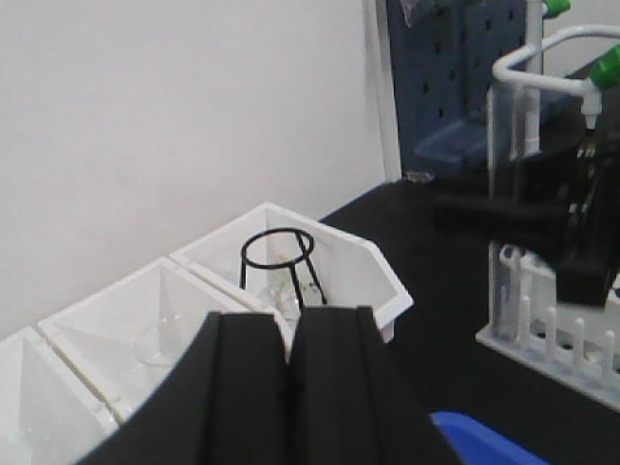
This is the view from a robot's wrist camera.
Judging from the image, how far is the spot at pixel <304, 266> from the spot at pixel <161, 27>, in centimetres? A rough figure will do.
roughly 33 centimetres

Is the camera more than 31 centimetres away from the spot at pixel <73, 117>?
yes

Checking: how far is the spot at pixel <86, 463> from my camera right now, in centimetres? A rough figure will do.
roughly 7 centimetres

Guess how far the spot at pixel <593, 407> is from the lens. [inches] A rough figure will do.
roughly 24 inches

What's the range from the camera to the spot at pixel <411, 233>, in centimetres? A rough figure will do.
roughly 93 centimetres

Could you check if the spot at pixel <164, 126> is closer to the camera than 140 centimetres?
yes

